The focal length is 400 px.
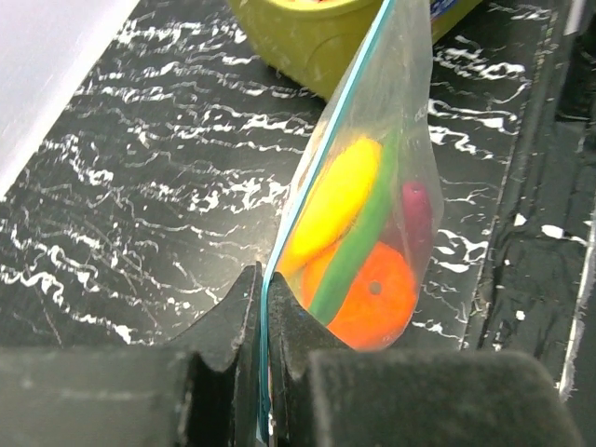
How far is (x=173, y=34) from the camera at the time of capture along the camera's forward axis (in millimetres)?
696

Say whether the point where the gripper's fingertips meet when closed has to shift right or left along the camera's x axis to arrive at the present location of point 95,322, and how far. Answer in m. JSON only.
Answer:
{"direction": "left", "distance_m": 0.236}

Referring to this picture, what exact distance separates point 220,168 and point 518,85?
1.212ft

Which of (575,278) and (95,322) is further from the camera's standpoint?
(95,322)

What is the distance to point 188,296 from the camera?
1.507 ft

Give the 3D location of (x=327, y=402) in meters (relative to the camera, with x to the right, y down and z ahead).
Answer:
(0.002, 0.014, 0.032)

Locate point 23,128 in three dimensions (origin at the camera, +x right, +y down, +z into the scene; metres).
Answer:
(-0.471, -0.163, 0.655)

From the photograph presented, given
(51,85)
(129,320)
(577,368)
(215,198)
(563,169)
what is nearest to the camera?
(577,368)

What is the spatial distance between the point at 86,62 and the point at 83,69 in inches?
0.57

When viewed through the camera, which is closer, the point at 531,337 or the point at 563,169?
the point at 531,337

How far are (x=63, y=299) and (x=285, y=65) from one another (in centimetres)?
41.9

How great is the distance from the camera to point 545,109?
17.95 inches

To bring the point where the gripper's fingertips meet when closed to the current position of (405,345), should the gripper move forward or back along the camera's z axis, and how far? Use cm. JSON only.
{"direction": "forward", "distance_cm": 23.3}

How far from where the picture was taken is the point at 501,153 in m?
0.445

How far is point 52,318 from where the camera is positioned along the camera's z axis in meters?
0.494

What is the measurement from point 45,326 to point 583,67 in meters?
0.704

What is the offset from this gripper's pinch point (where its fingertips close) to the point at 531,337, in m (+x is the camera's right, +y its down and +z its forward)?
(0.215, 0.079, 0.213)

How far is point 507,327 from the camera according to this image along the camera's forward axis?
0.370 m

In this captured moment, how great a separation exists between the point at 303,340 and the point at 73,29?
824 mm

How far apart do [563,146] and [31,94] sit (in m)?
0.777

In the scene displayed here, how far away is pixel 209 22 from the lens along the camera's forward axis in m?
0.683

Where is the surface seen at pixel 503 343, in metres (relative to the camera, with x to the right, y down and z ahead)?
(0.180, 0.106, 0.365)

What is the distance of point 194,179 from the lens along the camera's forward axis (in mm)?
536

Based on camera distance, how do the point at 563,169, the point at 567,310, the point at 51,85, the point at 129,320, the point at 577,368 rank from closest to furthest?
1. the point at 577,368
2. the point at 567,310
3. the point at 563,169
4. the point at 129,320
5. the point at 51,85

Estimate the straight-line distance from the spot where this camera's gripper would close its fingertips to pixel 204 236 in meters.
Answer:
0.357

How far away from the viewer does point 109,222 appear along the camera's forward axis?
1.773ft

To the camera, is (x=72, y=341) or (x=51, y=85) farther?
(x=51, y=85)
